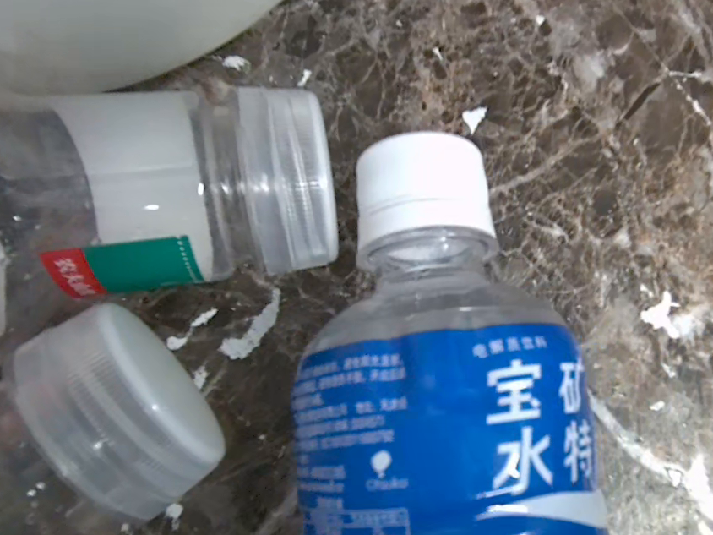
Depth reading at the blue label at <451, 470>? About 9.1 cm
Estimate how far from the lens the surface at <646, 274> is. About 15.9 cm
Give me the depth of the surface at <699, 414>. About 14.9 cm
